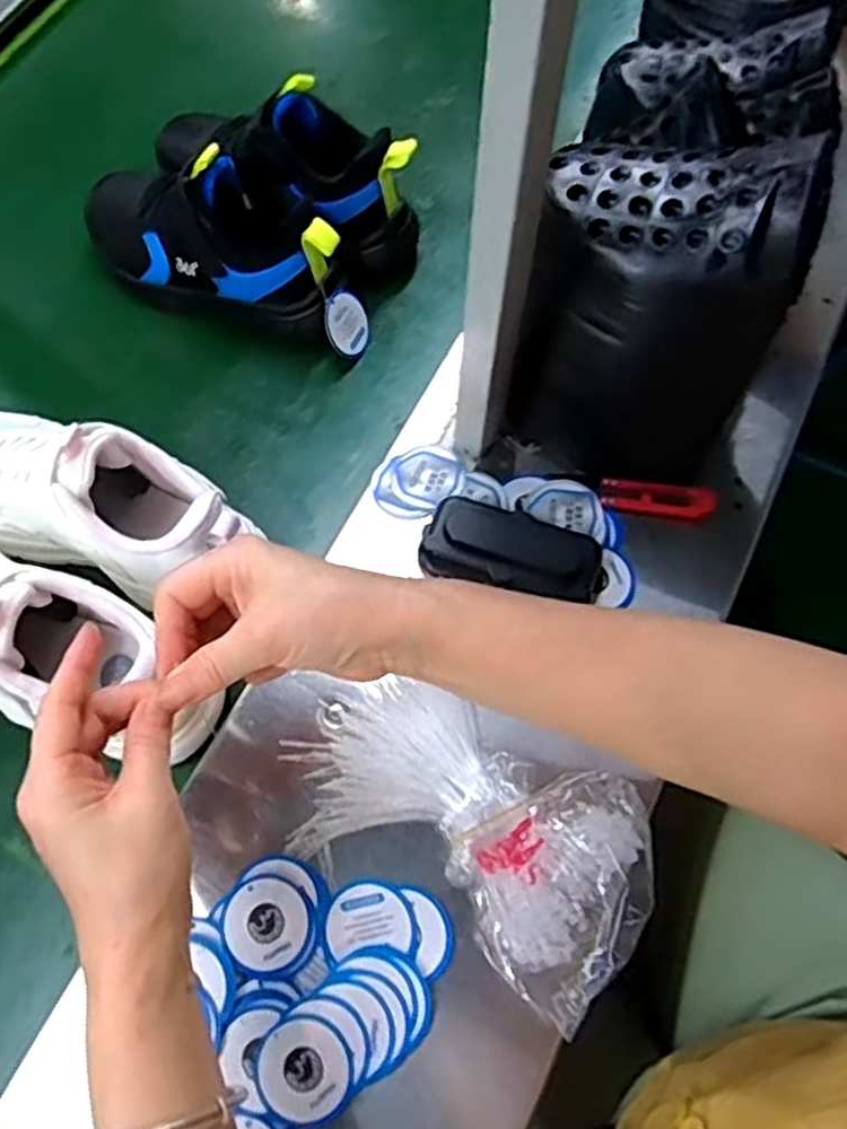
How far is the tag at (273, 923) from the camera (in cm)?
43.9
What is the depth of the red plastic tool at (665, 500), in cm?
52.8
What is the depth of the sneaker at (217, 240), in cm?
62.8
